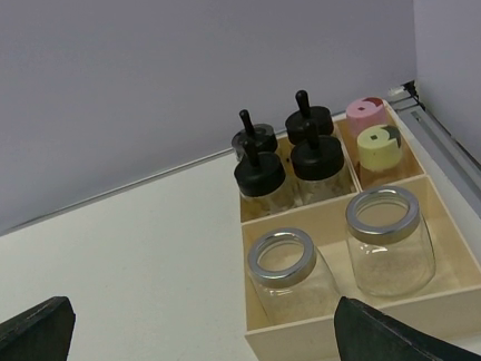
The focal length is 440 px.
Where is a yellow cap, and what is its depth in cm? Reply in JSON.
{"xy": [379, 140], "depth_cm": 49.8}
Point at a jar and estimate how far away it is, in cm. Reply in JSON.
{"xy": [389, 241], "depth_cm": 41.5}
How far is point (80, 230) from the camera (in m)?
0.820
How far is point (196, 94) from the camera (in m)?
0.778
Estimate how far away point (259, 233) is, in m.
0.552
